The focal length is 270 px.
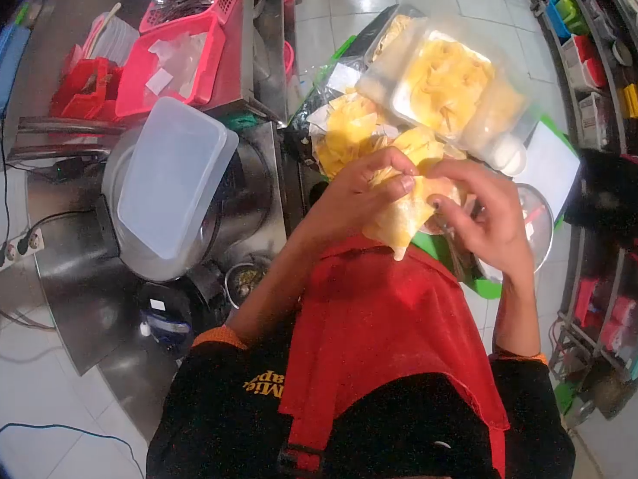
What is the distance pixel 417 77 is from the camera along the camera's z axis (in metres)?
0.418

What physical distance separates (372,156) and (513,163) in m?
0.431

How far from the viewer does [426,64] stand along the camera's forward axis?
0.403m

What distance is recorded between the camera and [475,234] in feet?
0.735

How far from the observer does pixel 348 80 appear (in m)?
0.511

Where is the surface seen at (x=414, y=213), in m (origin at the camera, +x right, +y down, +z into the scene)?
(0.099, -0.027, 0.264)

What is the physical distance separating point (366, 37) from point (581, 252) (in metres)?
1.783

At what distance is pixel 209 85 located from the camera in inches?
19.65

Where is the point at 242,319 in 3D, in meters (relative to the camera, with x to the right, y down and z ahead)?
(-0.105, 0.107, 0.340)

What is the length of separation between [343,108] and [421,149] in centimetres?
30.9

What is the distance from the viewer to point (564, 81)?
0.931m

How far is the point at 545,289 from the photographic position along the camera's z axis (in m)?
1.421

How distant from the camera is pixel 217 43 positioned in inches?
18.06

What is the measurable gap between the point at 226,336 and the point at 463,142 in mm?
527

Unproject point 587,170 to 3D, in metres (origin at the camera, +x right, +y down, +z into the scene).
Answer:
(1.588, -0.443, 0.926)

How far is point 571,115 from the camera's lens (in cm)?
95.7
